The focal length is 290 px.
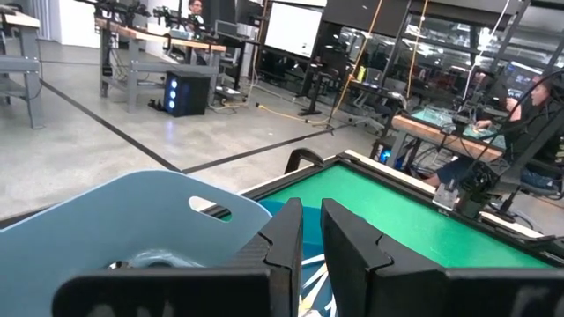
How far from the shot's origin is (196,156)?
2.392 m

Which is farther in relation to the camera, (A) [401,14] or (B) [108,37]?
(A) [401,14]

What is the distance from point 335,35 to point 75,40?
159.14 inches

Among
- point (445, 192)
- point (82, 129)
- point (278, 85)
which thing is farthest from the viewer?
point (278, 85)

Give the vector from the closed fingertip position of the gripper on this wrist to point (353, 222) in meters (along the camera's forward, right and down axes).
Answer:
(-0.027, 0.010, -0.001)

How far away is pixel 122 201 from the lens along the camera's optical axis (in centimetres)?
31.3

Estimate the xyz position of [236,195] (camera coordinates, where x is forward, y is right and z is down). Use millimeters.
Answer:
(326, -55, 40)

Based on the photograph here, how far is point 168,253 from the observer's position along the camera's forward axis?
35.9 centimetres

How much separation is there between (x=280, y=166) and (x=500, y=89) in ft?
7.379

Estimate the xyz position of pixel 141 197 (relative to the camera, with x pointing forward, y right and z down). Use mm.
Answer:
(330, -167, 42)

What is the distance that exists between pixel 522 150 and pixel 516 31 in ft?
13.862

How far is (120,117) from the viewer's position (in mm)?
2696

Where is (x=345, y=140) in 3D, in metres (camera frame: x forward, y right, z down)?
(3.864, 0.824, -0.281)

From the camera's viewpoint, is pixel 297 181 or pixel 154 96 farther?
pixel 154 96

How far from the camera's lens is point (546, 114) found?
0.592 metres

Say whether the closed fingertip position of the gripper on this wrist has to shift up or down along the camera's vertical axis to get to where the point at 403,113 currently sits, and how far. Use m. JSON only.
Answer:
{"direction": "up", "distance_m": 0.379}

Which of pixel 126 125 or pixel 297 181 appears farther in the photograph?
pixel 126 125

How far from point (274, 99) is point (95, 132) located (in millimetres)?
2958

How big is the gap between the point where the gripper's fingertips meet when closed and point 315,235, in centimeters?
40.3

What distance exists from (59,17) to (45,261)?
5.306 meters

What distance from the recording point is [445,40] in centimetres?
403.7

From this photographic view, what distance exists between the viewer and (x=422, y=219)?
672 millimetres

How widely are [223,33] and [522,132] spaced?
3423 mm

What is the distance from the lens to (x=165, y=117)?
2.981 meters

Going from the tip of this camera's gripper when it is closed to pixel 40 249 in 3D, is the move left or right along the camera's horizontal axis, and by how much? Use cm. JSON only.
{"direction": "left", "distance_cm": 21.7}

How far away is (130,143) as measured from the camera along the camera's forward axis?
2.294 meters

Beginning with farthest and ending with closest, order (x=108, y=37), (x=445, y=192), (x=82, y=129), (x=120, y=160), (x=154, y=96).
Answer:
1. (x=154, y=96)
2. (x=108, y=37)
3. (x=82, y=129)
4. (x=120, y=160)
5. (x=445, y=192)
